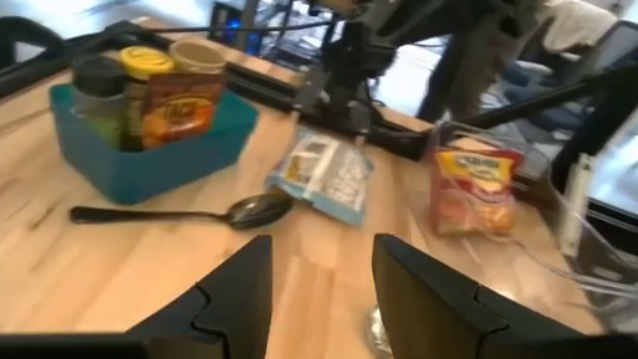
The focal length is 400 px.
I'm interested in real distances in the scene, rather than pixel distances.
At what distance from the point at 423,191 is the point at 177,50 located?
0.376 meters

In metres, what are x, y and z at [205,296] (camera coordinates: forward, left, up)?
(0.068, 0.020, -0.020)

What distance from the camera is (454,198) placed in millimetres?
499

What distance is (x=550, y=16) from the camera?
3.242 metres

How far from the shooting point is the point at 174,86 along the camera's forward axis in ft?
1.145

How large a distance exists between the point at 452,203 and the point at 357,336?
0.228 meters

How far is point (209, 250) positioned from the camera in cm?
35.9

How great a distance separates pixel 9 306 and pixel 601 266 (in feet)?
2.144

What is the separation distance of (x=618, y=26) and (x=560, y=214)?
3239 millimetres

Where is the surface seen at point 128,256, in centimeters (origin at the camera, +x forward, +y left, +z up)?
(32.2, 15.8, -6.4)

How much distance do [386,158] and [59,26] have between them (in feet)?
8.676

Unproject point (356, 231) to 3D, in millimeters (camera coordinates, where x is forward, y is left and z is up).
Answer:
(458, -41, -59)

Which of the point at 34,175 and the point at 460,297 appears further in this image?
the point at 34,175

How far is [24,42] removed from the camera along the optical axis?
1.656ft

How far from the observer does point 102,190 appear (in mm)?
356

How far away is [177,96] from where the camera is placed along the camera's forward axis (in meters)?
0.361

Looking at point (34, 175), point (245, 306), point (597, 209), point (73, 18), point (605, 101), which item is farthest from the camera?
point (73, 18)

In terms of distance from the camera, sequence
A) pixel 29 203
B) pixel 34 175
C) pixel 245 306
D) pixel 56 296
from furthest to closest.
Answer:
pixel 34 175, pixel 29 203, pixel 56 296, pixel 245 306

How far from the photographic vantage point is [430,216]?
1.706 ft

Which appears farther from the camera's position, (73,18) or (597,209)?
(73,18)

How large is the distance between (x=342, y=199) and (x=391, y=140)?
23.3 cm

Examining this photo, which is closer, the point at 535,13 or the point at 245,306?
the point at 245,306

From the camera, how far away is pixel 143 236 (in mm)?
344
